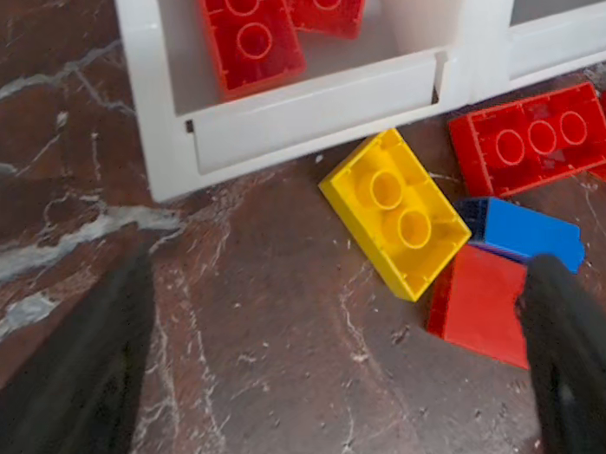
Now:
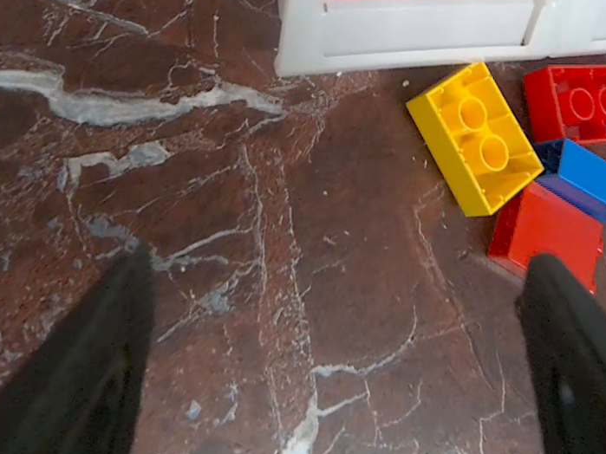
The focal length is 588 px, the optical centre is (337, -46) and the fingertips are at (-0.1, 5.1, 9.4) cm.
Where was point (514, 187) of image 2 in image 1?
[442, 259]
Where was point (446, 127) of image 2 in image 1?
[357, 210]
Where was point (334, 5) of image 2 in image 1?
[200, 119]
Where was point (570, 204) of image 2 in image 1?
[508, 259]
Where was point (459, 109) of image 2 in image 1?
[371, 185]
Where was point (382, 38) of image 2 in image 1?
[268, 137]
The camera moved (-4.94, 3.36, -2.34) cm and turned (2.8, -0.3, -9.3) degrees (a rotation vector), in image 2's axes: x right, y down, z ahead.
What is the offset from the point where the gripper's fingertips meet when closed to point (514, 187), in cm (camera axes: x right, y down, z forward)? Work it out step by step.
In image 1: (442, 259)
Lens distortion: small
Without the rotation = (442, 259) rotated by (-2.8, 0.3, 9.3) degrees = (394, 310)
Parallax in y = 310 - 187 = 123 px
Pixels from centre = 310 - (-46) = 356 px
Depth = (focal length * move down - pixels from centre * move ahead) / parallax = (588 * 3.36 - 356 * (-2.34)) / 123 = (1975.68 - (-833.04)) / 123 = 2808.72 / 123 = 22.8 cm
Right of the camera: about 6.9 cm
Down from the camera: about 8.5 cm
Offset = (right, down, depth) - fingertips = (6.9, 8.5, 22.8) - (-0.1, 5.1, 9.4) = (7.0, 3.4, 13.4) cm
If I closed now, would that point be between the fingertips? no
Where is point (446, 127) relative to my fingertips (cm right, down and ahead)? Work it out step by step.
In image 1: (357, 210)
Lens distortion: small
Without the rotation = (357, 210) rotated by (-2.8, 0.3, 9.3) degrees = (316, 245)
Parallax in x = 316 - 446 = -130 px
Pixels from centre = 316 - 337 = -21 px
Depth = (focal length * move right - pixels from centre * move ahead) / parallax = (588 * (-4.94) - (-21) * (-2.34)) / (-130) = (-2904.72 - 49.14) / (-130) = -2953.86 / (-130) = 22.7 cm
Right of the camera: about 4.2 cm
Down from the camera: about 6.2 cm
Offset = (right, down, depth) - fingertips = (4.2, 6.2, 22.7) - (-0.1, 5.1, 9.4) = (4.3, 1.1, 13.3) cm
If I closed now, would that point be between the fingertips? no
